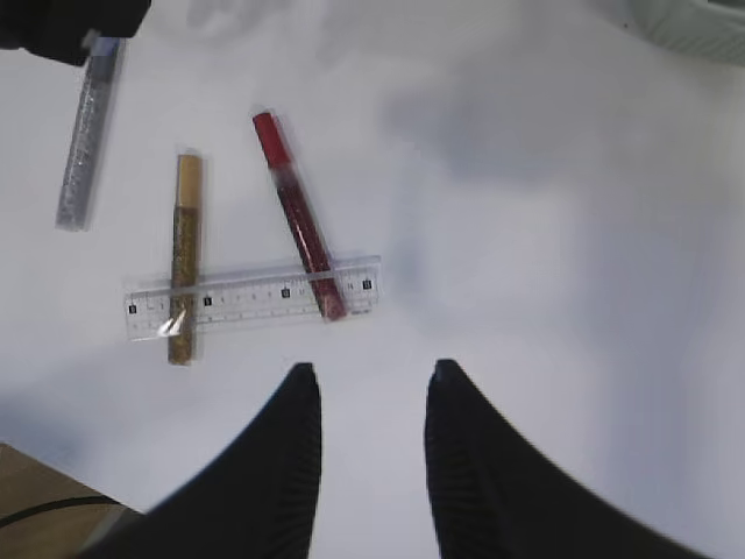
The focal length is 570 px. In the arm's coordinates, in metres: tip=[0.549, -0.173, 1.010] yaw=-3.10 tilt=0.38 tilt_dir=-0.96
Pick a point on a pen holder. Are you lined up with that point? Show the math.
Pen holder: pixel (696, 28)
Spot straight below the gripper: (441, 262)
Error right in the image ≈ 0.113 m
Error up in the image ≈ 0.110 m
Image right, in the arm's axes = (cos(yaw), sin(yaw)) = (cos(-3.10), sin(-3.10)) = (-0.999, -0.042)
Image up, in the arm's axes = (-sin(yaw), cos(yaw)) = (0.042, -0.999)
Move = error right × image right + error up × image up = 0.113 × (-0.999, -0.042) + 0.110 × (0.042, -0.999) = (-0.108, -0.115) m
Goal = tip + move = (0.549, -0.173) + (-0.108, -0.115) = (0.441, -0.288) m
Length of the move = √((-0.108)² + (-0.115)²) = 0.158 m
Lined up (within 0.02 m)? 0.158 ≥ 0.02, so no
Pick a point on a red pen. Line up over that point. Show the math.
Red pen: pixel (300, 221)
Spot straight below the gripper: (441, 262)
Error right in the image ≈ -0.083 m
Error up in the image ≈ 0.023 m
Image right, in the arm's axes = (cos(yaw), sin(yaw)) = (cos(-3.10), sin(-3.10)) = (-0.999, -0.042)
Image up, in the arm's axes = (-sin(yaw), cos(yaw)) = (0.042, -0.999)
Move = error right × image right + error up × image up = -0.083 × (-0.999, -0.042) + 0.023 × (0.042, -0.999) = (0.084, -0.019) m
Goal = tip + move = (0.549, -0.173) + (0.084, -0.019) = (0.633, -0.192) m
Length of the move = √(0.084² + (-0.019)²) = 0.086 m
Lined up before moving (within 0.02 m)? 0.086 ≥ 0.02, so no
